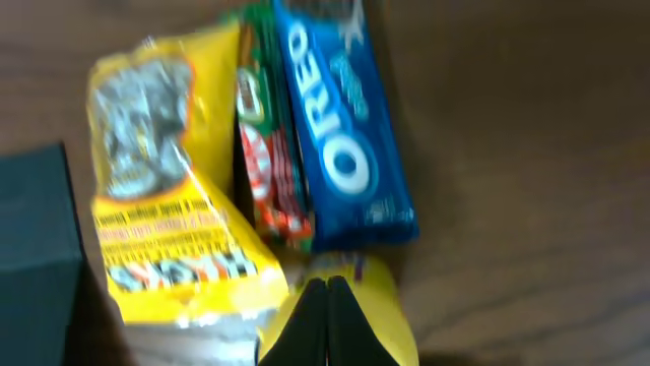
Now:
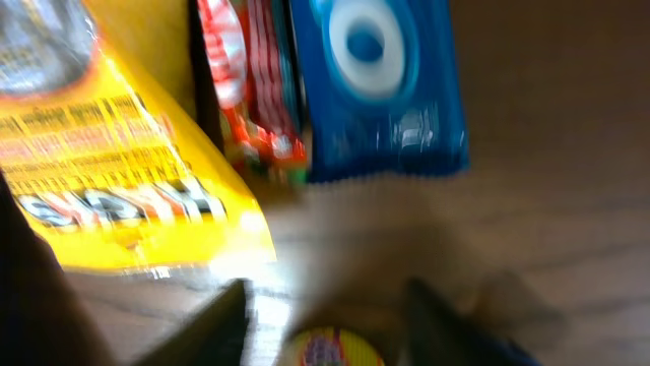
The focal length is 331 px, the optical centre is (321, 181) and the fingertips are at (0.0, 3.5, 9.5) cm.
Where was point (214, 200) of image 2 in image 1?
[249, 263]
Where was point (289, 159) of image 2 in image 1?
[300, 232]
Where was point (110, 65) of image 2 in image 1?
[193, 179]
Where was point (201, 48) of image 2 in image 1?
[243, 165]
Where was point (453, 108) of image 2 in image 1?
[403, 196]
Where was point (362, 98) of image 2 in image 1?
[345, 193]
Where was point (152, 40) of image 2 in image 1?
[214, 162]
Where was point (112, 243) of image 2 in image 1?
[171, 299]
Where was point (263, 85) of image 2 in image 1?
[282, 186]
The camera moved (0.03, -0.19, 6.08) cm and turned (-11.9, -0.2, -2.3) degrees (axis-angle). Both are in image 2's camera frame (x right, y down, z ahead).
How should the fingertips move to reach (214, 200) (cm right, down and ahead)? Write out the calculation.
In image 1: (249, 263)
Lens distortion: small
With the camera's turn undone = (249, 263) rotated by (11.9, 0.2, 2.3) degrees = (250, 190)
Shift in x = 250 - 214 = 36 px
Pixels from centre = 250 - 321 = -71 px
Depth = (focal length * move right - pixels from centre * move ahead) / shift = (331 * 0.03 - (-71) * 6.08) / 36 = (9.93 - (-431.68)) / 36 = 441.61 / 36 = 12.3 cm
Right of the camera = (x - centre x) * depth / focal length = (214 - 321) * 12.3 / 331 = -4.0 cm
Down from the camera = (y - centre y) * depth / focal length = (200 - 181) * 12.3 / 331 = 0.7 cm
Offset = (right, down, depth) - fingertips = (-4.0, 0.7, 12.3) - (0.0, 3.5, 9.5) = (-4.0, -2.8, 2.8) cm
Between the fingers? no
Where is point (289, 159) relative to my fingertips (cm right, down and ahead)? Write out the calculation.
In image 1: (300, 232)
Lens distortion: small, but the shift is too small to rely on once the turn is undone
Depth ≈ 12.2 cm
Right of the camera = (x - centre x) * depth / focal length = (289 - 321) * 12.2 / 331 = -1.2 cm
Down from the camera = (y - centre y) * depth / focal length = (159 - 181) * 12.2 / 331 = -0.8 cm
Offset = (right, down, depth) - fingertips = (-1.2, -0.8, 12.2) - (0.0, 3.5, 9.5) = (-1.2, -4.3, 2.7) cm
Between the fingers? no
